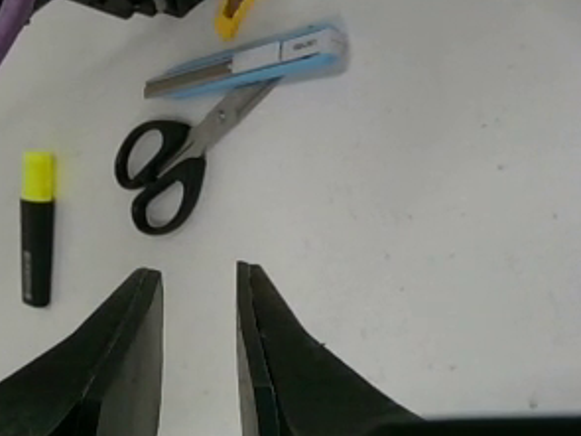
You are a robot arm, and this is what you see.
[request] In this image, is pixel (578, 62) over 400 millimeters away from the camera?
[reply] no
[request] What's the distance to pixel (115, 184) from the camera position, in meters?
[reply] 0.469 meters
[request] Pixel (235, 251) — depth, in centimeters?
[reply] 40.6 centimeters
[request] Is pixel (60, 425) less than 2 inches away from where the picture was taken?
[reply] no
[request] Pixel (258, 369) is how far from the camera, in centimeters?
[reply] 9.4 centimeters
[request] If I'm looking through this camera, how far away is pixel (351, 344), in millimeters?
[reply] 361 millimeters
